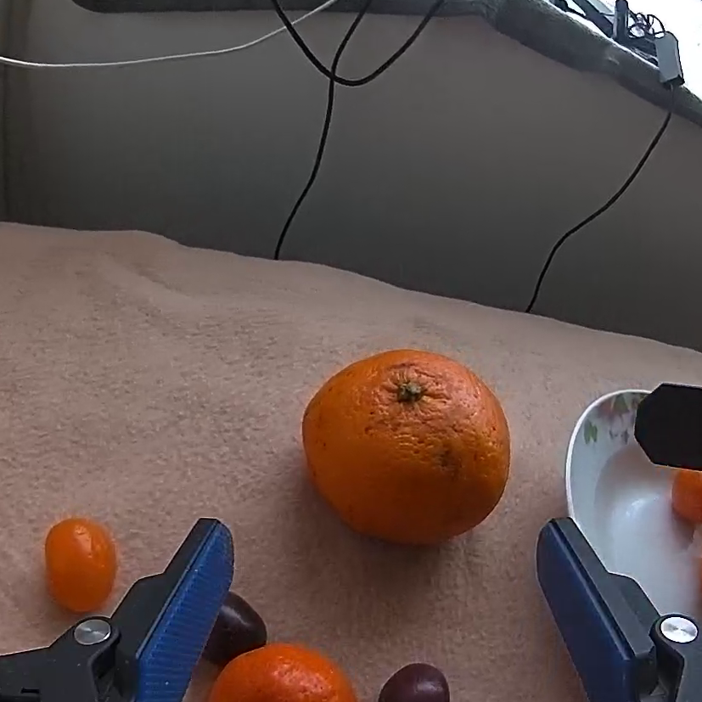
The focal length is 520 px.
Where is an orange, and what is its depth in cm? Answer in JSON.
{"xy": [402, 435], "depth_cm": 15.9}
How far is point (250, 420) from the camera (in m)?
0.205
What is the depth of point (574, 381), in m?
0.299
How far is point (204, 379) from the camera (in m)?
0.212
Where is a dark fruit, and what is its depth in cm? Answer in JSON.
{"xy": [417, 699], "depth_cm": 13.1}
